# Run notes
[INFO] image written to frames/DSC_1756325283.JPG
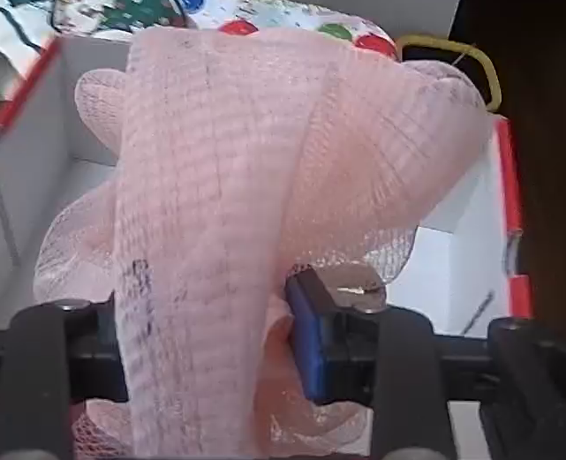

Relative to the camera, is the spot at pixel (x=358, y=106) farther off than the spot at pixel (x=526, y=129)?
no

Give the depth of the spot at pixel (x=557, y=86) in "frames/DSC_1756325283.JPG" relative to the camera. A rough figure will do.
The spot at pixel (x=557, y=86) in "frames/DSC_1756325283.JPG" sits about 1.8m away.

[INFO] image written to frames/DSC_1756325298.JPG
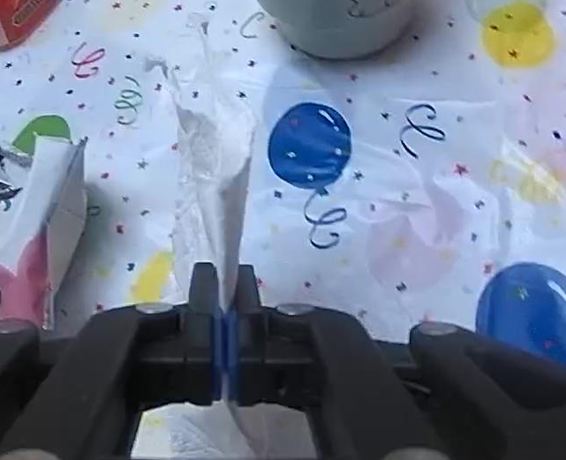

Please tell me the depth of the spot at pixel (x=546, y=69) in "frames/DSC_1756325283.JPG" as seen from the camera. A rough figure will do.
The camera is 1.9m from the spot at pixel (x=546, y=69) in "frames/DSC_1756325283.JPG".

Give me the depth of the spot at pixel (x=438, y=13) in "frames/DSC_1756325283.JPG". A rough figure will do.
About 1.4m.

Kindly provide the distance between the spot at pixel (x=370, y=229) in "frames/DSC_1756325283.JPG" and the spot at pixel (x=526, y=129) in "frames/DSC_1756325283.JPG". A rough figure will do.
My estimate is 1.7m.

